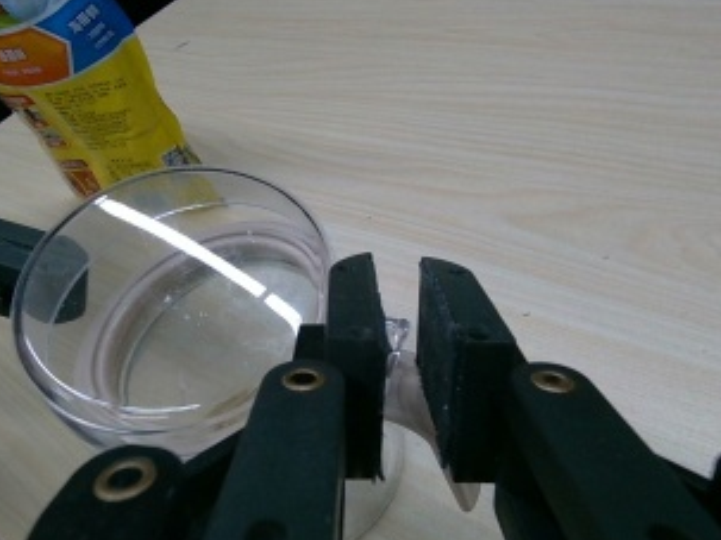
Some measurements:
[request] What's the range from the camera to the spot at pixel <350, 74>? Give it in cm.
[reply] 40.2 cm
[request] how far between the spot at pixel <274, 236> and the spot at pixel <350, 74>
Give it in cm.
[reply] 29.4 cm
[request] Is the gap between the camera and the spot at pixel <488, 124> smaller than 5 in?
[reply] No
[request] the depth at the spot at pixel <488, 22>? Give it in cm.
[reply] 41.0 cm
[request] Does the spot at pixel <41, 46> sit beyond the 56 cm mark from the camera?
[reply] No
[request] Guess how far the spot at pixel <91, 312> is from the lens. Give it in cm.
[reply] 13.7 cm
